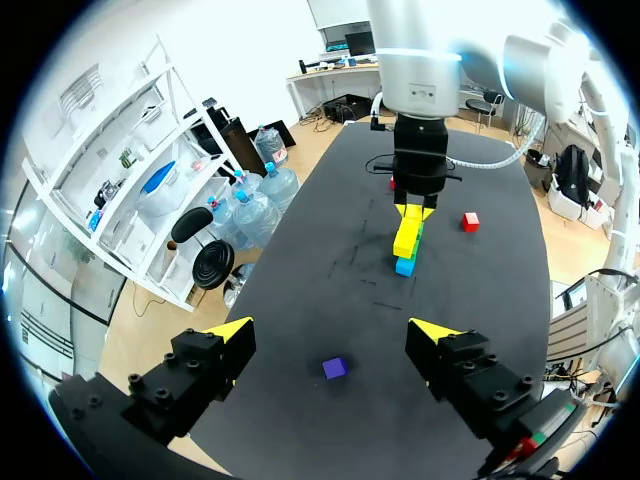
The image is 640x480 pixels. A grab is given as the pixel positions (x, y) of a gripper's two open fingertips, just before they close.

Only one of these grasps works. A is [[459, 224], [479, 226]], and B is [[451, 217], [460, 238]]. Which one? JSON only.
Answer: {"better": "A", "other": "misses"}

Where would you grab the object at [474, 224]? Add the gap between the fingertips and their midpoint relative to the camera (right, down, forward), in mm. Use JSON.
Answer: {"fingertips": [[457, 214], [481, 235]], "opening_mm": 75, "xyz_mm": [306, -42, 386]}

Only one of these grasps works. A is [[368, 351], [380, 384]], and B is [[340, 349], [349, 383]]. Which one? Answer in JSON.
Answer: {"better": "B", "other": "misses"}

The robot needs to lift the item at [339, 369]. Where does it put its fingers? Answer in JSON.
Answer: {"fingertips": [[322, 372], [352, 363]]}

